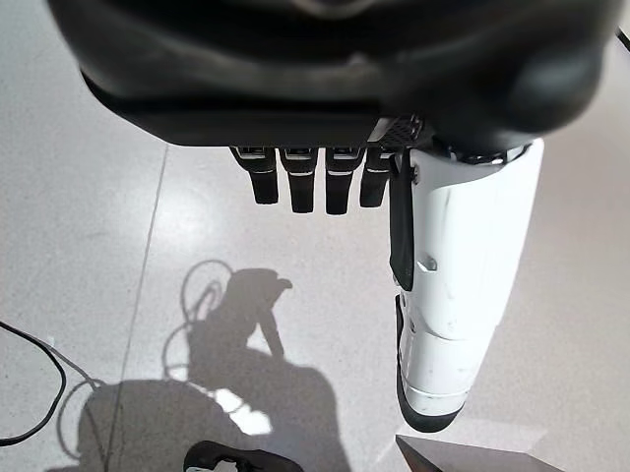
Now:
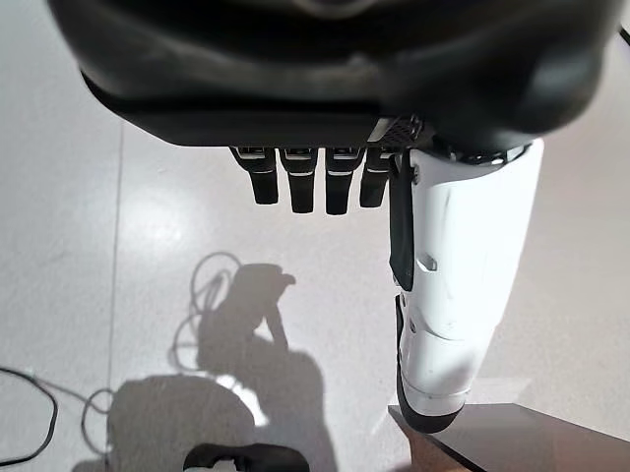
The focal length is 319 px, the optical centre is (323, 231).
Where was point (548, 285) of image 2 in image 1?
[573, 335]
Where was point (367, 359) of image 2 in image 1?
[379, 382]
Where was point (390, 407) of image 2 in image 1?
[398, 436]
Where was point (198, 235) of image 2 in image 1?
[229, 232]
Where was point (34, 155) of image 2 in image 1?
[89, 136]
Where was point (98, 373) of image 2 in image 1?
[117, 352]
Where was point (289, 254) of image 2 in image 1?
[315, 264]
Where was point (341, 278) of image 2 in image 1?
[362, 296]
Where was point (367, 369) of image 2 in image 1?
[378, 392]
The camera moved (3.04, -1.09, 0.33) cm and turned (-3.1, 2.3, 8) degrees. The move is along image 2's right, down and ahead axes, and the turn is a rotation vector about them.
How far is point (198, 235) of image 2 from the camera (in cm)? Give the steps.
Match in image 1: (229, 232)
Lens distortion: small
Corrected for the turn = (229, 232) rotated by (3.1, -2.3, -8) degrees = (215, 229)
Shift in x = 215 − 198 = 17 px
Pixels from centre = 215 − 323 = -108 px
Depth = (focal length × move right − pixels from centre × move ahead) / shift = (319 × 3.04 − (-108) × 0.33) / 17 = (969.76 − (-35.64)) / 17 = 1005.4 / 17 = 59.1 cm
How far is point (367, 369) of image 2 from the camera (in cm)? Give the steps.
Match in image 1: (378, 392)
Lens distortion: small
Corrected for the turn = (378, 392) rotated by (3.1, -2.3, -8) degrees = (384, 362)
Shift in x = 384 − 367 = 17 px
Pixels from centre = 384 − 323 = 61 px
Depth = (focal length × move right − pixels from centre × move ahead) / shift = (319 × 3.04 − 61 × 0.33) / 17 = (969.76 − 20.13) / 17 = 949.63 / 17 = 55.9 cm
